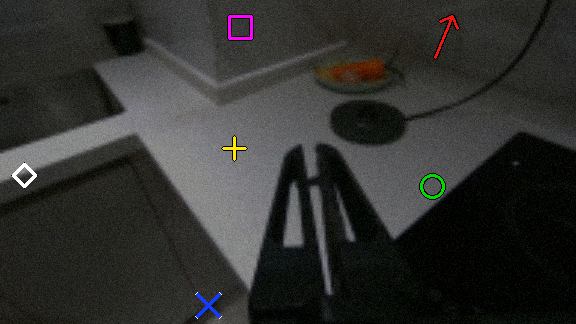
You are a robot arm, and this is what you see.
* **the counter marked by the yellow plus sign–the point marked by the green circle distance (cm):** 33.2
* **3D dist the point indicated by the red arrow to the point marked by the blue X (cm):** 112.7
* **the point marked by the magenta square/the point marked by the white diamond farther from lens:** point marked by the magenta square
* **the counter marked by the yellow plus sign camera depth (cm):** 54.2
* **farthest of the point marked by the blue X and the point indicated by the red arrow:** point marked by the blue X
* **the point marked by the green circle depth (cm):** 44.3
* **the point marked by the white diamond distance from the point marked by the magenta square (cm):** 47.4
